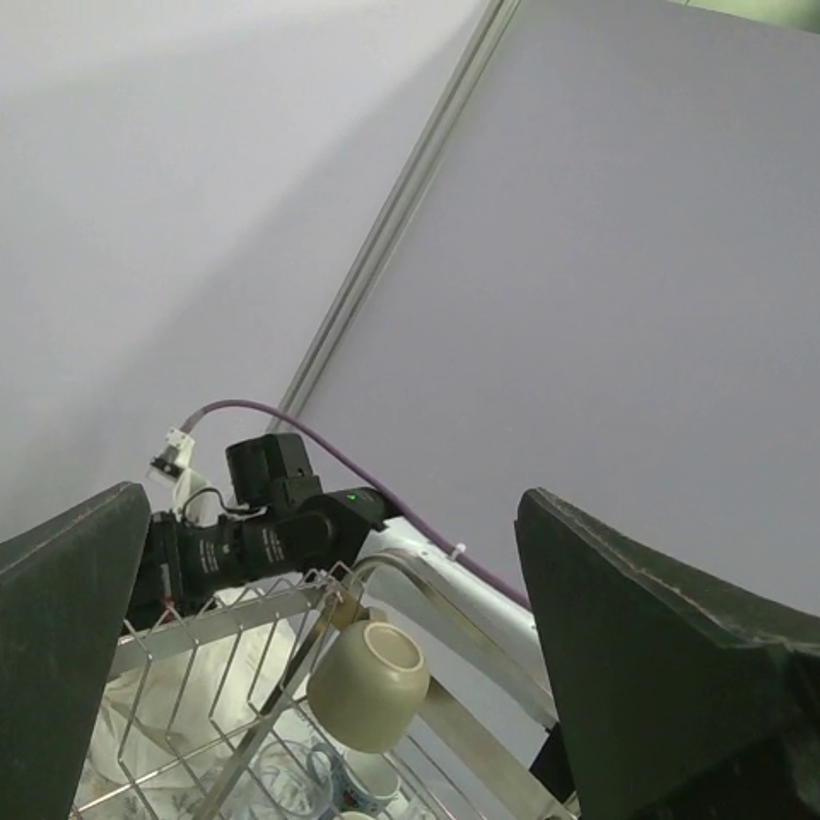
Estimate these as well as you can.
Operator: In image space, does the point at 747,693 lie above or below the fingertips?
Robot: below
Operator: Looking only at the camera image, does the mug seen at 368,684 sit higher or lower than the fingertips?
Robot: lower
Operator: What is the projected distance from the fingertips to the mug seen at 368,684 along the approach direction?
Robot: 1.7 inches
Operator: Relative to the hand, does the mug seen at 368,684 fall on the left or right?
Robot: right
